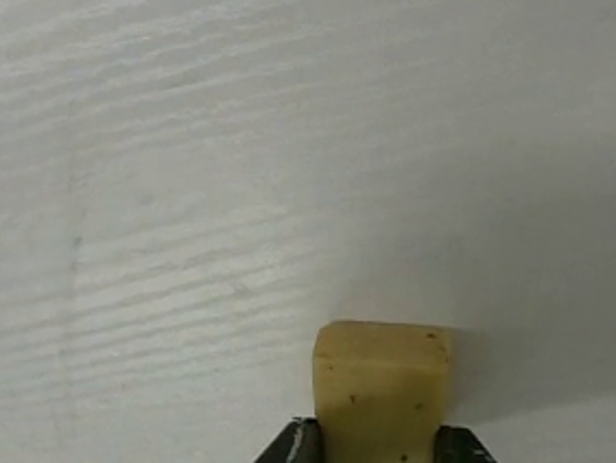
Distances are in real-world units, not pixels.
Input: Straight-line distance, the spot at pixel (258, 232) to the spot at pixel (263, 252)?
Output: 0.003 metres
Input: Find the depth of the spot at pixel (258, 232).
Output: 0.139 metres
Input: Of the beige eraser at (385, 376) and the spot at pixel (261, 426), which one is farther from the camera?
Output: The spot at pixel (261, 426)
Input: How distant is the beige eraser at (385, 376) from the spot at pixel (147, 396)?
Output: 0.048 metres
Input: Of the two, the spot at pixel (147, 396) and the spot at pixel (555, 114), which one is farther back?
Output: The spot at pixel (147, 396)
Input: Work out how far the spot at pixel (383, 287) is from the spot at pixel (261, 426).
Output: 0.038 metres
Input: Range to the spot at pixel (263, 252)?
Output: 0.140 metres
Input: Is it more than 0.06 metres from the camera to the spot at pixel (455, 230)? Answer yes or no.
Output: Yes
